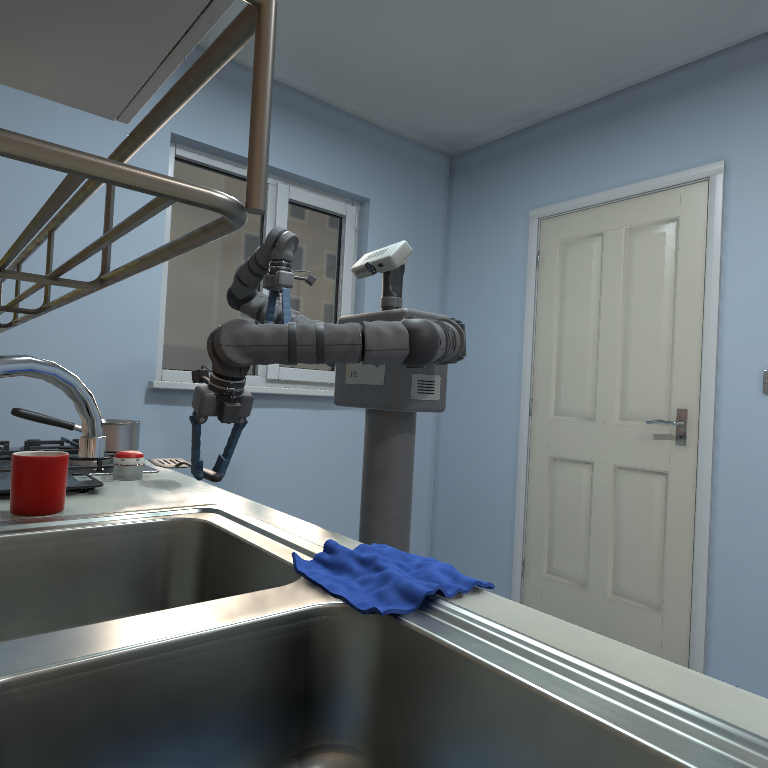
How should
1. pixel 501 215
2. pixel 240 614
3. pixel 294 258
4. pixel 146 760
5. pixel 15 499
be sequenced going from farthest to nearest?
pixel 294 258 > pixel 501 215 > pixel 15 499 > pixel 240 614 > pixel 146 760

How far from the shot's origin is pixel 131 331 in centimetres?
222.8

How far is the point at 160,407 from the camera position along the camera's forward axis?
7.562ft

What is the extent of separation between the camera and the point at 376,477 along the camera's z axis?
157.8 cm

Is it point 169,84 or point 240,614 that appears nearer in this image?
point 240,614

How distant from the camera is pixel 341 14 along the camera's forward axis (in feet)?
7.008

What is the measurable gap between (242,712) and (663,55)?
2706 millimetres

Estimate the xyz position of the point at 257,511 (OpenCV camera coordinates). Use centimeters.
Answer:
(-22.7, 22.9, 101.3)

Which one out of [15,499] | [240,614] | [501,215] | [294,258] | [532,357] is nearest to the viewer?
[240,614]

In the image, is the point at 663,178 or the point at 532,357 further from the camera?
the point at 532,357

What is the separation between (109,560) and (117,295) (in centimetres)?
156.8

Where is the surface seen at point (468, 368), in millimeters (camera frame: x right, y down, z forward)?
(472, -87, 3155)

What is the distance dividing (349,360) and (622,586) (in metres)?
1.997

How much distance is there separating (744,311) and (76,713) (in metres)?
2.368

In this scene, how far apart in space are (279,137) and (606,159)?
1.509 meters

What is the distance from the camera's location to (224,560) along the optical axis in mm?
879

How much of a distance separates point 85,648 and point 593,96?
2907 mm

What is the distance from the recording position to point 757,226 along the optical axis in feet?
6.884

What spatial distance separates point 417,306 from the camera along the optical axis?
10.530 ft

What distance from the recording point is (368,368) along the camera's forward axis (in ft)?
5.157

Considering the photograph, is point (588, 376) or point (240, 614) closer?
point (240, 614)

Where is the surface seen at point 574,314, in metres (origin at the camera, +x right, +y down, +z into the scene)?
(0.901, -0.329, 2.670)

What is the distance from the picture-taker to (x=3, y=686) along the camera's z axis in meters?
0.421
